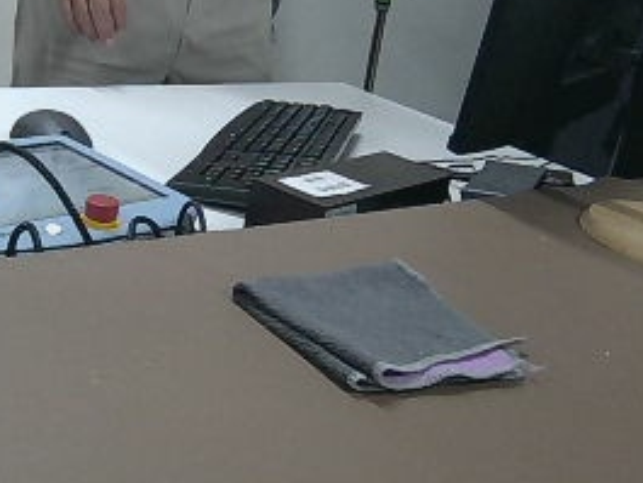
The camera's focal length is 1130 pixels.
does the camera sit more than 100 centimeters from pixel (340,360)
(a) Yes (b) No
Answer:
b
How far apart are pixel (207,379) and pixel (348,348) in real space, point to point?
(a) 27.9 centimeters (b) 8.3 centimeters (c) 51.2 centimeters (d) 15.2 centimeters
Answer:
b
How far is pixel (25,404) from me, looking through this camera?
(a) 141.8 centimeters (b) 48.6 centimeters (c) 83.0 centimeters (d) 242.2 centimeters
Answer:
b
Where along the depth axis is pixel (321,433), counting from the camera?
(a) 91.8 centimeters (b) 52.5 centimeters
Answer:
b
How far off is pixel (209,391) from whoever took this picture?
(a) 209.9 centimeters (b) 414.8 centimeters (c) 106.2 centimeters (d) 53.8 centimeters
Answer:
d
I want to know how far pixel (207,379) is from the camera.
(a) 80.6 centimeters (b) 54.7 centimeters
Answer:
b
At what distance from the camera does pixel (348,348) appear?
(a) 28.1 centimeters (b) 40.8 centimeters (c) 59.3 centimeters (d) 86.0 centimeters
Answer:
c
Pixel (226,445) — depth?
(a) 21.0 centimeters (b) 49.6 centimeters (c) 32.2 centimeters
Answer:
b
